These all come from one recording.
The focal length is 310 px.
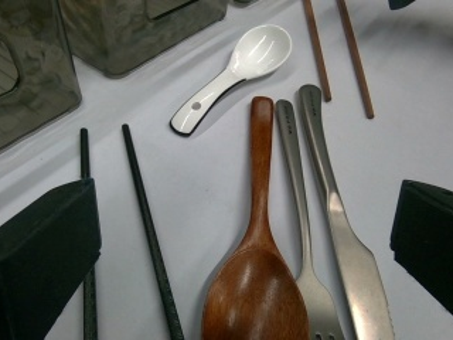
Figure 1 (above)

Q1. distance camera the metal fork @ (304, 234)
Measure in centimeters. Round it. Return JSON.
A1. {"value_cm": 16}

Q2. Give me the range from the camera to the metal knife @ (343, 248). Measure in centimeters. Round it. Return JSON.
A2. {"value_cm": 16}

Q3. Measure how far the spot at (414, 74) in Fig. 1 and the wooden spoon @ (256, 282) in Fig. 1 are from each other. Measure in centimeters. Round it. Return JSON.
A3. {"value_cm": 27}

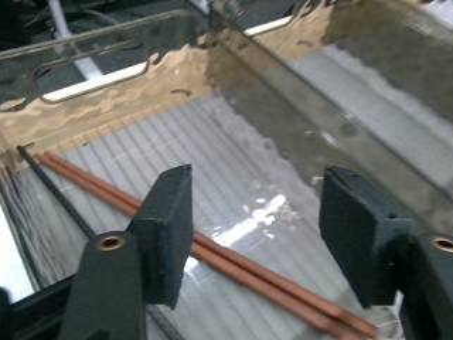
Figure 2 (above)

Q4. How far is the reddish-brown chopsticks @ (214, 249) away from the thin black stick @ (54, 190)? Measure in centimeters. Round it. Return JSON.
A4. {"value_cm": 12}

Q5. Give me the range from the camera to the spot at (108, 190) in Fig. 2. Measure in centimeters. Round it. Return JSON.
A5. {"value_cm": 21}

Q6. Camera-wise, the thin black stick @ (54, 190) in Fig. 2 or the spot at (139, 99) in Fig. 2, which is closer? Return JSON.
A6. {"value": "thin black stick @ (54, 190) in Fig. 2"}

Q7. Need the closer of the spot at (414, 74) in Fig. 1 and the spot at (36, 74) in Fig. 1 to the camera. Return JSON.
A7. {"value": "spot at (36, 74) in Fig. 1"}

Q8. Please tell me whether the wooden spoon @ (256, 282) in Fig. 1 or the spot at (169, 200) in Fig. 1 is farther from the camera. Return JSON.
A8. {"value": "spot at (169, 200) in Fig. 1"}

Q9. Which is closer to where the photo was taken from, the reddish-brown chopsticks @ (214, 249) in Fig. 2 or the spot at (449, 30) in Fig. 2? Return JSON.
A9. {"value": "reddish-brown chopsticks @ (214, 249) in Fig. 2"}

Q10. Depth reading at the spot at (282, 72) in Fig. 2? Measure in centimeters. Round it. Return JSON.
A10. {"value_cm": 21}

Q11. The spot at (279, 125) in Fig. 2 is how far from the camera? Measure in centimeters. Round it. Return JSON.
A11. {"value_cm": 23}

